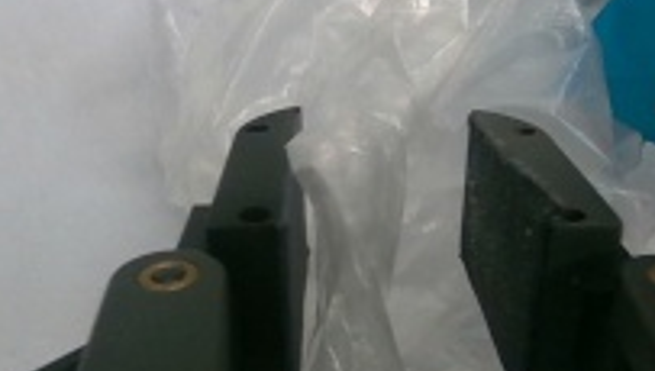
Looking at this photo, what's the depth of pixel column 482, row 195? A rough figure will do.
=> about 102 millimeters
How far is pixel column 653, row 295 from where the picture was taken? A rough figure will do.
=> about 72 millimeters
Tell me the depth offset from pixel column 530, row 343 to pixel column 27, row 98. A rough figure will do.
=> about 60 millimeters
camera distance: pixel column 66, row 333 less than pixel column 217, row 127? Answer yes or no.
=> yes
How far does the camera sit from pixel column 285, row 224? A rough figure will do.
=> about 83 millimeters
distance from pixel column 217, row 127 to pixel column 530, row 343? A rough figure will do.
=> about 82 millimeters
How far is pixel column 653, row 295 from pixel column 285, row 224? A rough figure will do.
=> about 41 millimeters
